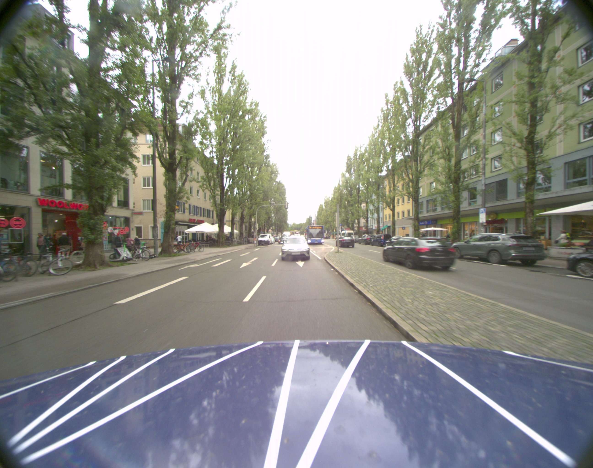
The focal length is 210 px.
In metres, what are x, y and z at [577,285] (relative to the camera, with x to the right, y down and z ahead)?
(9.09, 1.62, 6.77)

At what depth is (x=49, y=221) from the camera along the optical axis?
18149 mm

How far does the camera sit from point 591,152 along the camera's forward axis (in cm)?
1511

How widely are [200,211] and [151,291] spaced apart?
32.3m

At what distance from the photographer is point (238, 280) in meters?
8.04

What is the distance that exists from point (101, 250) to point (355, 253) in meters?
17.3

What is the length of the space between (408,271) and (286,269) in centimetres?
562

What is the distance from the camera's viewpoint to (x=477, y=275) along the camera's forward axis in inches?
335

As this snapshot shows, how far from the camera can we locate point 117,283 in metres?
7.94

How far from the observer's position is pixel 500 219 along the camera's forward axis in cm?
2194

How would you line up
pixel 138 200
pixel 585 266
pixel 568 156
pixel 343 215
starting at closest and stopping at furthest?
pixel 585 266 → pixel 568 156 → pixel 138 200 → pixel 343 215

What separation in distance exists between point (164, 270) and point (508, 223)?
99.5ft

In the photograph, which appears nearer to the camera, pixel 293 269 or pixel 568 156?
pixel 293 269

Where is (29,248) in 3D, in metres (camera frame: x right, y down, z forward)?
(-17.41, 0.77, 13.50)

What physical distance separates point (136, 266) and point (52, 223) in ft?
46.6

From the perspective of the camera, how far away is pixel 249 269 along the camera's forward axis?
10.3 metres

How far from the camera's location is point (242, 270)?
33.3ft

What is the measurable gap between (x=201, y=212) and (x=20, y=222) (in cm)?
2356

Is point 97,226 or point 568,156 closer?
point 97,226

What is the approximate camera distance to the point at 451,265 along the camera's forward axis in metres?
7.17

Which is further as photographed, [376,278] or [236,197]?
[236,197]

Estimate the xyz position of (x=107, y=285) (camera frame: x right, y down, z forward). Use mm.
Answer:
(-7004, 1799, 7666)

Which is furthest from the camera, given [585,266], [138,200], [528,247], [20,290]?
[138,200]
